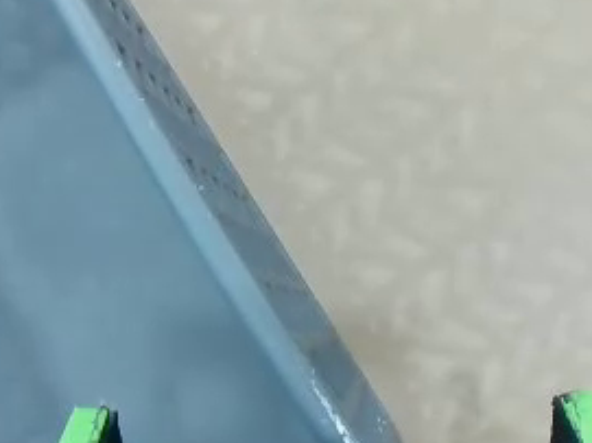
From the lens, pixel (442, 55) is about 25 centimetres away.
Measured from the camera, pixel (245, 38) is 26 centimetres away.
The distance from the camera to pixel (479, 121) comes out to 25 centimetres.
Measured from the camera, pixel (374, 319) is 25 centimetres away.
Pixel (5, 304) has a depth from the camera of 26 centimetres.
